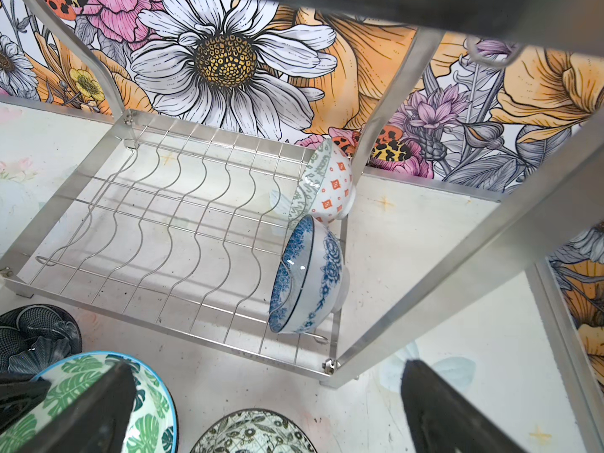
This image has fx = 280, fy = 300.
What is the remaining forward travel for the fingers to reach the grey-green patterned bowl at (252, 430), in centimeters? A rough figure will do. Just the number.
8
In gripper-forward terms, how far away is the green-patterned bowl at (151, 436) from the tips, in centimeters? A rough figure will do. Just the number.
7
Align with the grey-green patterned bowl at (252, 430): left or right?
left
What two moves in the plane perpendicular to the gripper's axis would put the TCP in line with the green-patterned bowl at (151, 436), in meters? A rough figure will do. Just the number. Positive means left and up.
[0.09, -0.17]
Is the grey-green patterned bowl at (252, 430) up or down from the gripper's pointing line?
down
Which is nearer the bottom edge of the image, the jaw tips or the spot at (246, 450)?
the spot at (246, 450)
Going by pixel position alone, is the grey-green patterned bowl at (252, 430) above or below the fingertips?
below
